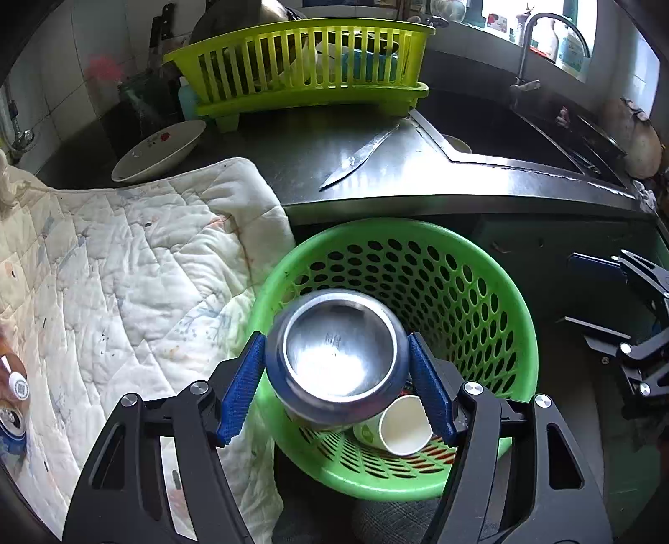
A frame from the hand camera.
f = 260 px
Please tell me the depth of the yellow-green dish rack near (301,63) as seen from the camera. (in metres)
0.287 metres
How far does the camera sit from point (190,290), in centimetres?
18.1 centimetres
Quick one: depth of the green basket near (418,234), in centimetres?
27.2 centimetres
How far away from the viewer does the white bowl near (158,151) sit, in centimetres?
34.6 centimetres
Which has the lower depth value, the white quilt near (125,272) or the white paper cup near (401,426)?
the white quilt
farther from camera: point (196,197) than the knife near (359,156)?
no
